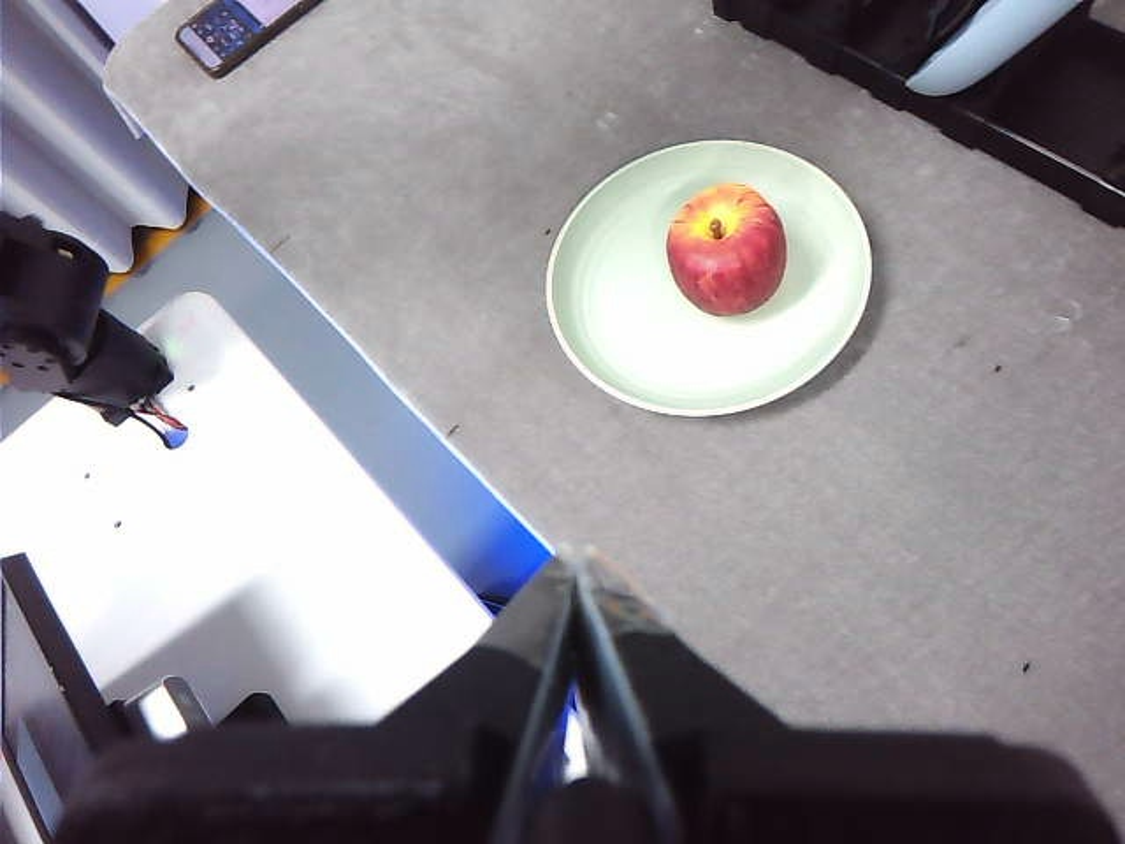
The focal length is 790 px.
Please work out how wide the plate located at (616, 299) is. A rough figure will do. About 0.20 meters, judging by the image.
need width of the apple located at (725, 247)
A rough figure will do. 0.08 meters, roughly.
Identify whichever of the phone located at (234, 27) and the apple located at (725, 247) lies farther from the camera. The phone is the more distant one.
